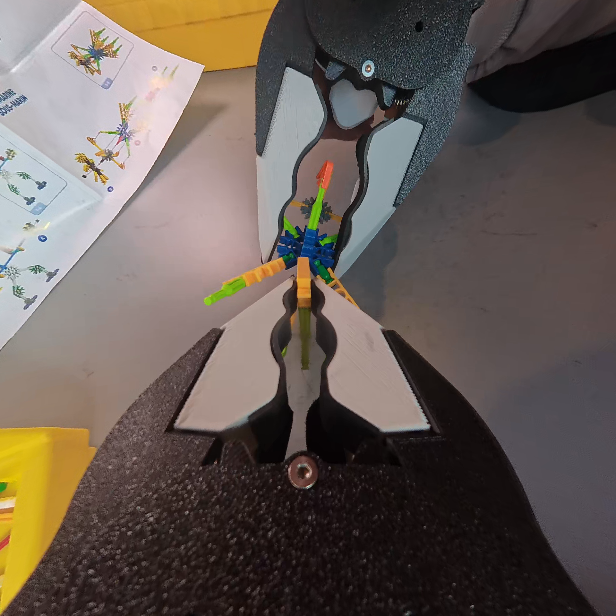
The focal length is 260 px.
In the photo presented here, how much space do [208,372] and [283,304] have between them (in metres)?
0.045

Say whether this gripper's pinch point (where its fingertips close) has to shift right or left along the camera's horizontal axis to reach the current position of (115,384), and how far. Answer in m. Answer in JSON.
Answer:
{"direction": "left", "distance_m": 0.150}

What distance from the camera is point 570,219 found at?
0.626 feet

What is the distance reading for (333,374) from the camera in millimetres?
79

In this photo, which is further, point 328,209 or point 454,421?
point 328,209

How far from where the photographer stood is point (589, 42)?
8.78 inches

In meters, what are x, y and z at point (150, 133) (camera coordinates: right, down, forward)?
(-0.180, -0.200, 0.296)

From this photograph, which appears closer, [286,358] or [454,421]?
[454,421]

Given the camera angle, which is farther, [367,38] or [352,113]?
[352,113]

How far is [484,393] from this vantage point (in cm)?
15.8

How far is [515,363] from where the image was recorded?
16.1 centimetres

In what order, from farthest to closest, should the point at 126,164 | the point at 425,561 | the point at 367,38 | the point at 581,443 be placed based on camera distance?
the point at 126,164, the point at 581,443, the point at 367,38, the point at 425,561

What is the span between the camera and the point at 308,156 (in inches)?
10.37

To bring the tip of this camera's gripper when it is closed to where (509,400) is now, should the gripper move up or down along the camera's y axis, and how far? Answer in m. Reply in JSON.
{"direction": "down", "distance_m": 0.070}

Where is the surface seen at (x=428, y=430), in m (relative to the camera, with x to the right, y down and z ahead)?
(0.030, 0.030, 0.064)

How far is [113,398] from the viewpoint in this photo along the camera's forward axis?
0.647ft

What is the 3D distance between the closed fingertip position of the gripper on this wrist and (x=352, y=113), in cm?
10.3

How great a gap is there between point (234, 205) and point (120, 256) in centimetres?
12.2

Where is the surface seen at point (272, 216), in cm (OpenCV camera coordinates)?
(-2.1, -5.5, 15.5)

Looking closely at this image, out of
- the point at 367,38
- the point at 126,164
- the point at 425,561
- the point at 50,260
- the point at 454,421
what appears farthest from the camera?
the point at 126,164

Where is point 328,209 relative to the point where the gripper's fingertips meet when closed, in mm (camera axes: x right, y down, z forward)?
(14, -56, 32)

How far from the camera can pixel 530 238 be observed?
191 mm

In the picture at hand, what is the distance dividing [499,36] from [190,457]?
298 millimetres

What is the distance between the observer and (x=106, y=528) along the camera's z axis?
47mm

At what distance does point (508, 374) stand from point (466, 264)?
0.080 m

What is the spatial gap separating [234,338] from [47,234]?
12.33 inches

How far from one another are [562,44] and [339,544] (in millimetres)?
376
